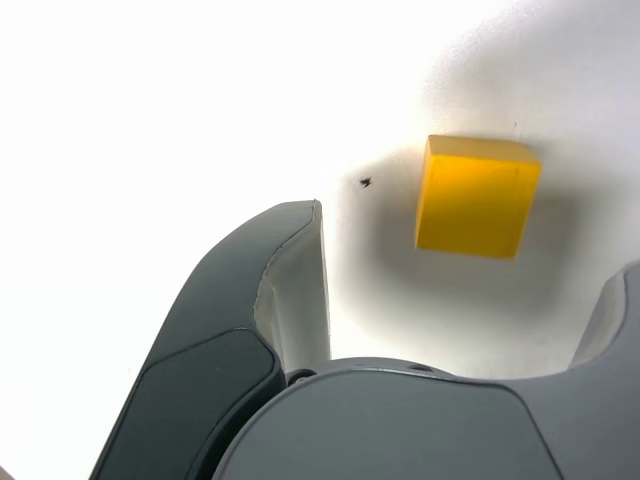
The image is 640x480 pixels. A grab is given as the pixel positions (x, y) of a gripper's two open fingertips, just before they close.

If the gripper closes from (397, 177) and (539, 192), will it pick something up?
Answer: Yes

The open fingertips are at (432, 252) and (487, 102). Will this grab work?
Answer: Yes

